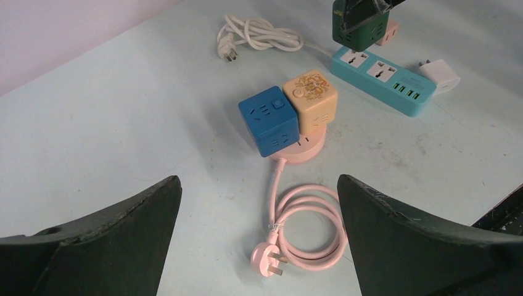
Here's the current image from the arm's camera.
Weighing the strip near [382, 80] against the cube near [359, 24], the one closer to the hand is the cube.
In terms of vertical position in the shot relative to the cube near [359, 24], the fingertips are further down.
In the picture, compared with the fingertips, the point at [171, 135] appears higher.
